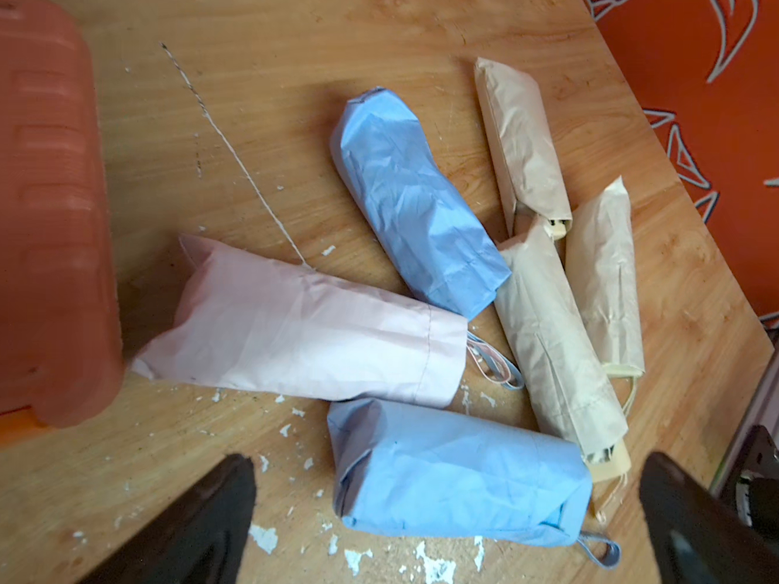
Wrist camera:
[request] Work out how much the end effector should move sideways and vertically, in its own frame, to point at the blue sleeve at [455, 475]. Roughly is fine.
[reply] Move the gripper 1 centimeter to the right and 11 centimeters down.
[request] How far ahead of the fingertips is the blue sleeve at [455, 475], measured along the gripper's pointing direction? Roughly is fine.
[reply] Still 8 centimeters.
